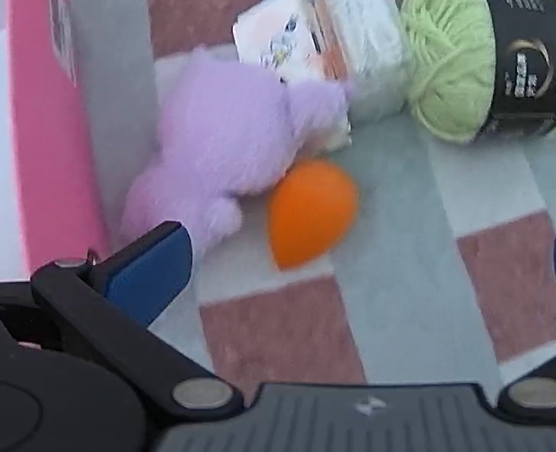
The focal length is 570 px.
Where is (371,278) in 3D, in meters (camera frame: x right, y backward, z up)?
(0.045, -0.281, -0.026)

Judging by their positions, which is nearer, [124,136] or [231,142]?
[231,142]

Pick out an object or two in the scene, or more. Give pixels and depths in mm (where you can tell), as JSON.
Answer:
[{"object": "clear wrapped packet", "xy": [357, 19]}, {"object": "green yarn ball", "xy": [515, 61], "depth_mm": 231}, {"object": "orange egg-shaped sponge", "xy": [312, 211], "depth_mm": 256}, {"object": "pink box", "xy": [48, 96], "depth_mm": 226}, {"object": "purple plush toy", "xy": [224, 142], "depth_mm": 245}, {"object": "small tissue pack", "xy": [277, 35], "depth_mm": 287}]

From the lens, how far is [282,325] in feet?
0.904

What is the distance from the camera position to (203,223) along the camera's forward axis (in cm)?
25.0

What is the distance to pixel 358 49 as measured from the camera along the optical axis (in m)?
0.250

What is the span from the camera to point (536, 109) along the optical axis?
0.243 meters

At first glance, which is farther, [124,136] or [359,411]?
[124,136]

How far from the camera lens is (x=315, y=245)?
0.265m

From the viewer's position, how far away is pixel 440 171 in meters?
0.293

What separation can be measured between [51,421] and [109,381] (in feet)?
0.034

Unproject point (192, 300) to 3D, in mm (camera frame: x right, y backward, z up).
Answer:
(-42, -278, -37)

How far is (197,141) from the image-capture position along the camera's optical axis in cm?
25.0

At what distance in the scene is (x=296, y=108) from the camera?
241mm

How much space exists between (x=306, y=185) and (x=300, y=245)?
0.029 metres

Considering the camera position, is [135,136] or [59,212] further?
[135,136]

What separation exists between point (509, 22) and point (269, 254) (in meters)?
0.159

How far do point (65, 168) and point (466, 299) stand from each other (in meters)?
0.199
